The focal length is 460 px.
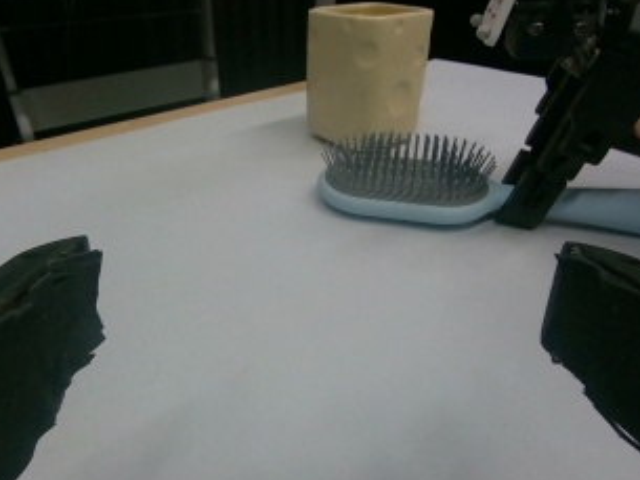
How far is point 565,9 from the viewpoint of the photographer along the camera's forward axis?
0.24m

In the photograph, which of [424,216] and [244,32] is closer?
[424,216]

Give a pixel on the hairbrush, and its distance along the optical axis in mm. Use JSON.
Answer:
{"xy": [403, 177], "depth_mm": 306}

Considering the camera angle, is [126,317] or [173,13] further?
[173,13]

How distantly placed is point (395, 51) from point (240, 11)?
52.52 inches

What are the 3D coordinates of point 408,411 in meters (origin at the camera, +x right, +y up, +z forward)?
(0.035, -0.069, 0.185)

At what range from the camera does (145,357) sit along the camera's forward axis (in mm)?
201

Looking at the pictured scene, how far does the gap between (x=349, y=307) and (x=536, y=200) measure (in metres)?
0.14

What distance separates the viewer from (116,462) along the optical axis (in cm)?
15.9

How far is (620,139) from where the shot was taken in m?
0.25

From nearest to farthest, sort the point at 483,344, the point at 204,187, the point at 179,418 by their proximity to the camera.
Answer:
1. the point at 179,418
2. the point at 483,344
3. the point at 204,187

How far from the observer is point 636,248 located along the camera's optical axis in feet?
0.96

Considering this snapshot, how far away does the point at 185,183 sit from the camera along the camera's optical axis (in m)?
0.35

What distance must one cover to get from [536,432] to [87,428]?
17.3 cm

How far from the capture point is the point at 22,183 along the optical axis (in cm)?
34.7

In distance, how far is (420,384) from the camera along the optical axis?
0.20 metres

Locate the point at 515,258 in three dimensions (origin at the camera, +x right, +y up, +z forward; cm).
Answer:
(11.4, -1.1, 27.9)

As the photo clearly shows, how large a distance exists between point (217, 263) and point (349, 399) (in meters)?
0.12
